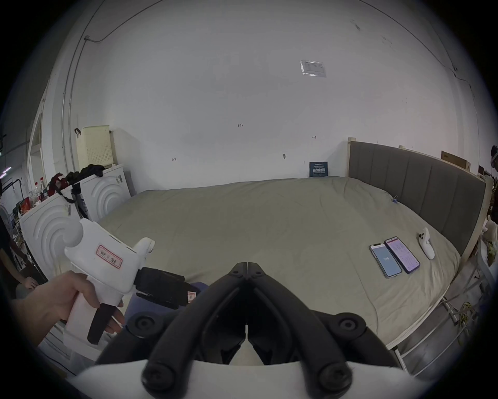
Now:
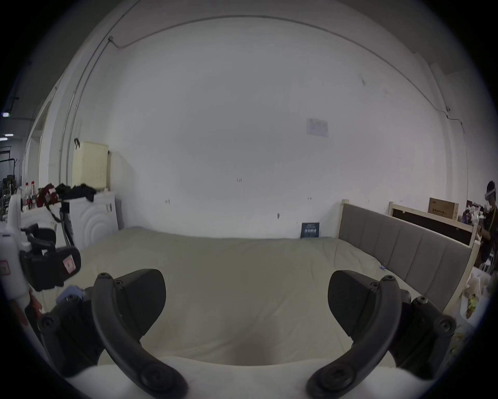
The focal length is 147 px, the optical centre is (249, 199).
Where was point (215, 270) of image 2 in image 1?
[223, 207]
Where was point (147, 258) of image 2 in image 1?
[158, 210]
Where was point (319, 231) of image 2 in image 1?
[327, 170]
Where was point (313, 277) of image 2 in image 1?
[322, 206]
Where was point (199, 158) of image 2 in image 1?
[197, 111]
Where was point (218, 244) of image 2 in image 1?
[226, 188]
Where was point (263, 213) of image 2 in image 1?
[269, 155]
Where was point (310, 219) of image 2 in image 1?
[317, 158]
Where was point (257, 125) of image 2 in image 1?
[251, 71]
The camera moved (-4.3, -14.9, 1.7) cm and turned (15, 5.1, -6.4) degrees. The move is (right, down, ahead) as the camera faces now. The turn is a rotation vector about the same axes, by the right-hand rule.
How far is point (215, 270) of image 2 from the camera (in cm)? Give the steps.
In image 1: (223, 207)
Lens distortion: too large to triangulate
Depth by eye ≈ 68.5 cm
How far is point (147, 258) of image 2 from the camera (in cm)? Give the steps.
In image 1: (158, 210)
Lens distortion: too large to triangulate
Depth by eye ≈ 68.8 cm
